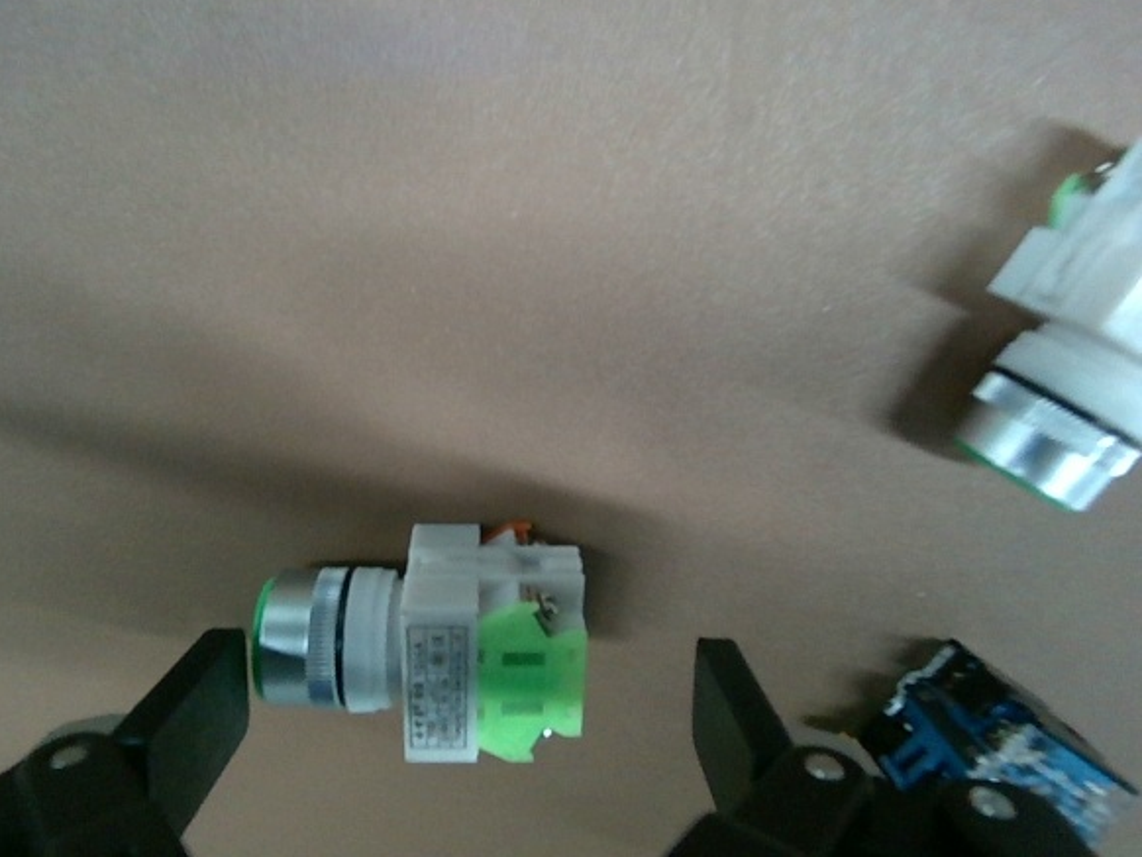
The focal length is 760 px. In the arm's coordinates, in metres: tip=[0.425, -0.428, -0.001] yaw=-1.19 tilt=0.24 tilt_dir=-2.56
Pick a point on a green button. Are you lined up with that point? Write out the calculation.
Green button: at (436, 644)
Where the gripper would land: (472, 682)
Offset right in the picture ≈ -0.006 m
Offset up in the picture ≈ 0.025 m
Picture right, in the arm's axes = (cos(yaw), sin(yaw)) = (cos(-1.19), sin(-1.19)) = (0.372, -0.928)
Picture up, in the arm's axes = (-sin(yaw), cos(yaw)) = (0.928, 0.372)
Move = offset right · picture right + offset up · picture up = -0.006 · (0.372, -0.928) + 0.025 · (0.928, 0.372) = (0.021, 0.015) m
Target = tip + move = (0.425, -0.428) + (0.021, 0.015) = (0.446, -0.413) m
Length of the move = √(0.021² + 0.015²) = 0.026 m
Lined up (within 0.02 m)? 0.026 ≥ 0.02, so no
